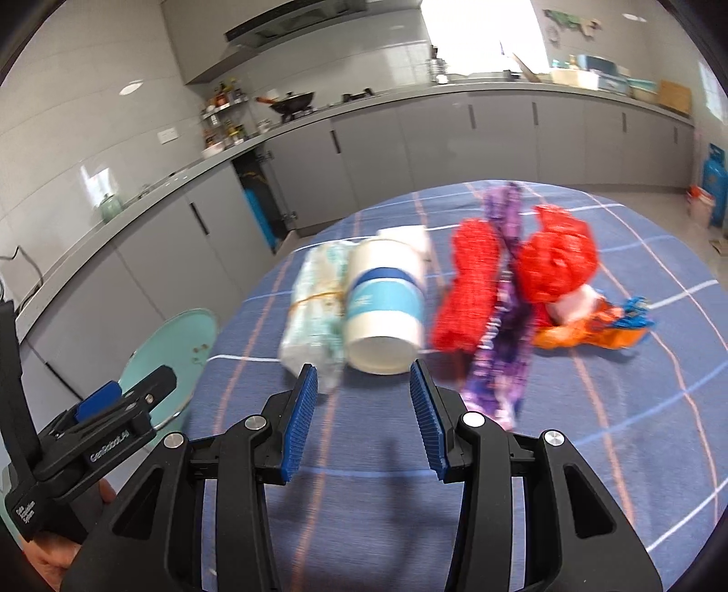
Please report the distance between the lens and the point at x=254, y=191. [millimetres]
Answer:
About 1720 millimetres.
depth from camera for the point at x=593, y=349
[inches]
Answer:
About 6.0 inches.
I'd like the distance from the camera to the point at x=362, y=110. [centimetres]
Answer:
About 133.3 centimetres.
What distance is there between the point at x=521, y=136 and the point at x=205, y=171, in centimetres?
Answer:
About 172.5 centimetres.
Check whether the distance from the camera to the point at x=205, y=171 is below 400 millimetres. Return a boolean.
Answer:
False
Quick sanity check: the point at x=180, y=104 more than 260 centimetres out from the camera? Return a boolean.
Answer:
False
